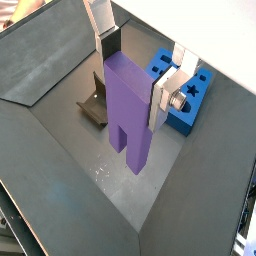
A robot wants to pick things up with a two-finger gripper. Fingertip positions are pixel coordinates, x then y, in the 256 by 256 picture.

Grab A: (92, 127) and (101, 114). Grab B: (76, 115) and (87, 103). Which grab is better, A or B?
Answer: A

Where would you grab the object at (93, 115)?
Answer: [[82, 122], [95, 105]]

